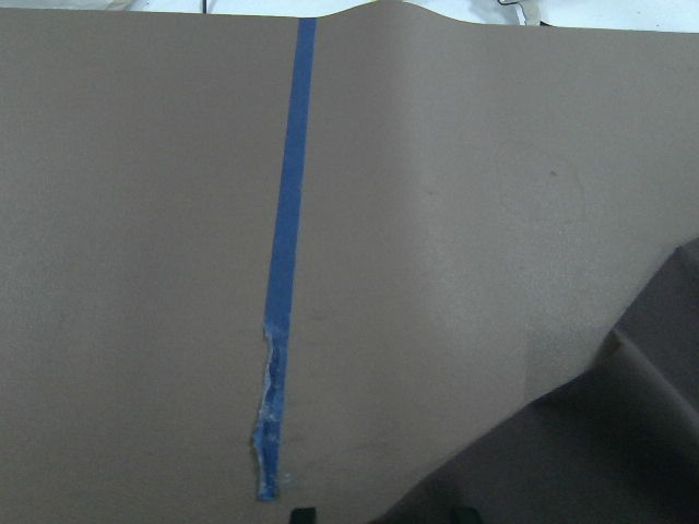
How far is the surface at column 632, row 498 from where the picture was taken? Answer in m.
0.163
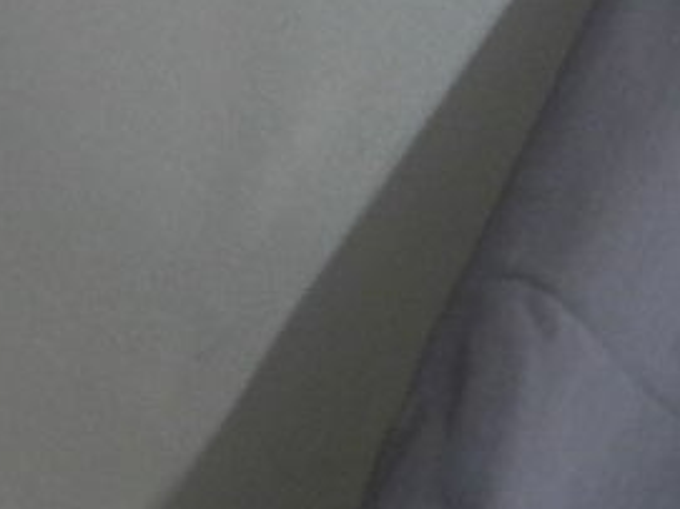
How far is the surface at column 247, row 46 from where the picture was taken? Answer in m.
0.196
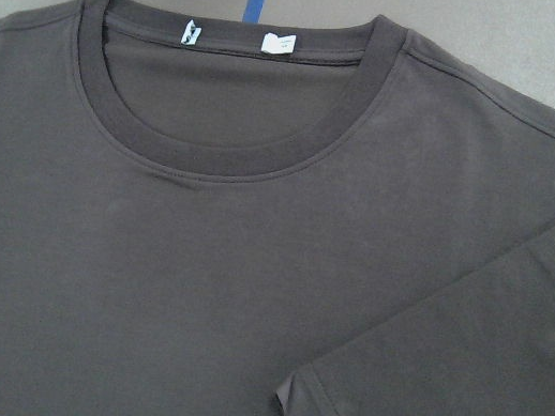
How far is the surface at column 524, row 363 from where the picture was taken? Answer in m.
0.226
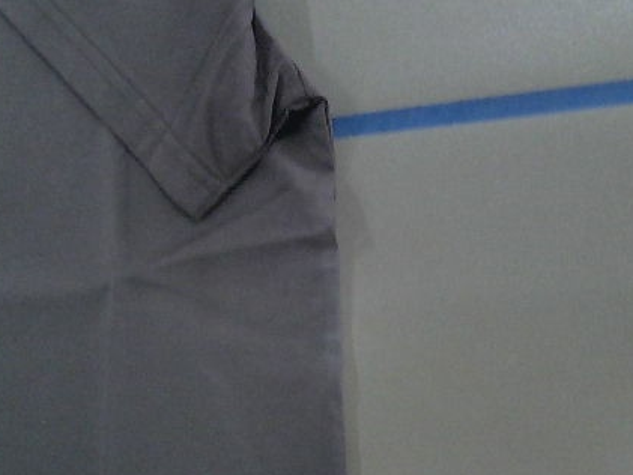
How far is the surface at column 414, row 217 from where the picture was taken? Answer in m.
0.294
